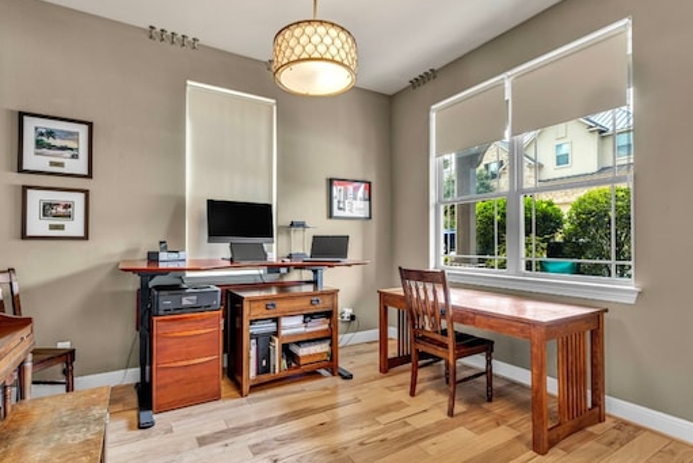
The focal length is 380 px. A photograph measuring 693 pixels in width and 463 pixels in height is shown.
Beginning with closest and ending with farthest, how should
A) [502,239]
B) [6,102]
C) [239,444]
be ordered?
[239,444], [6,102], [502,239]

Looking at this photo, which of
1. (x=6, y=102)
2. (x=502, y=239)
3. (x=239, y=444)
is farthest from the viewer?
(x=502, y=239)

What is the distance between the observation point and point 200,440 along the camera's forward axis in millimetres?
2051

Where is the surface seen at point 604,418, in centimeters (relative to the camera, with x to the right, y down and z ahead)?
(159, 116, 236)

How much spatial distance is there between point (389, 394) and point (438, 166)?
7.39 ft

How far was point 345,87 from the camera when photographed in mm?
2183

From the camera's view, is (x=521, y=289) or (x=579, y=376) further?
(x=521, y=289)

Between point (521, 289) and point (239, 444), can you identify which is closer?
point (239, 444)

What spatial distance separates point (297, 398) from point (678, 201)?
2.63 meters

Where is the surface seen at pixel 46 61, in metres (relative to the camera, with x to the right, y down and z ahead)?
(-2.12, -1.19, 2.62)

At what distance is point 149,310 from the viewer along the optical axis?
7.90 feet

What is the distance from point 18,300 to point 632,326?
388cm

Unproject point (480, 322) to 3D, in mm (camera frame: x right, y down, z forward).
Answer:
(836, 572, 2373)

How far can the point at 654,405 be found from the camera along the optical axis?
88.9 inches

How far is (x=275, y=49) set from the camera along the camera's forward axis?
191 centimetres

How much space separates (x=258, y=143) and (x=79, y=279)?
1.80 metres

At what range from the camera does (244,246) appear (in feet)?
9.86

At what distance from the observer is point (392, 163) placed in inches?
171

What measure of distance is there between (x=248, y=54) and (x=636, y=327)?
3560mm

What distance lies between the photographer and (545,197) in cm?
293

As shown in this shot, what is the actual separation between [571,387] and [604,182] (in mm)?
1332

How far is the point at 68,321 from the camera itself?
2630mm

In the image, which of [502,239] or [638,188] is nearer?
[638,188]
